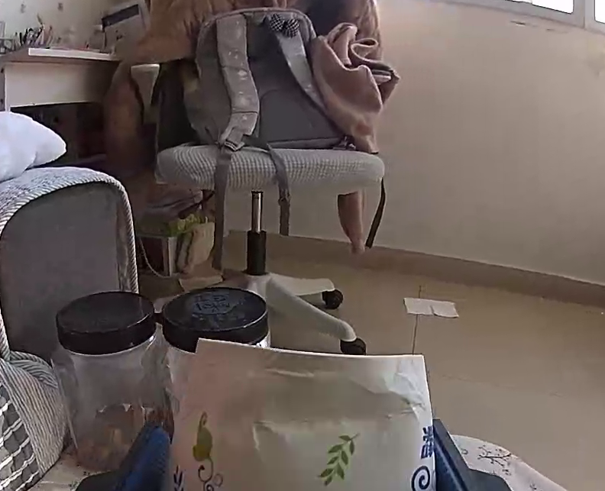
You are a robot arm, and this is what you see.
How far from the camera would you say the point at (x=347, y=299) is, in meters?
1.496
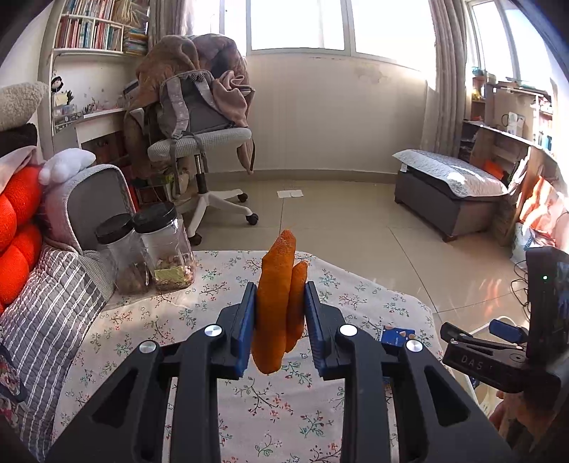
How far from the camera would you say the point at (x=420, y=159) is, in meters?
1.039
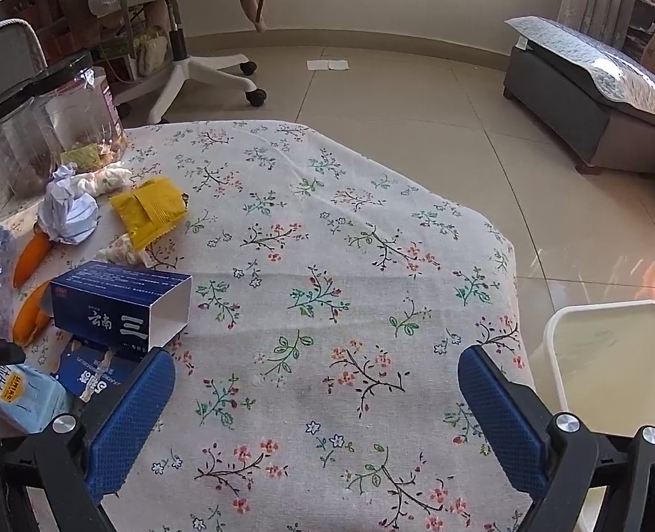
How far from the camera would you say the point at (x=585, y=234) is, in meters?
0.693
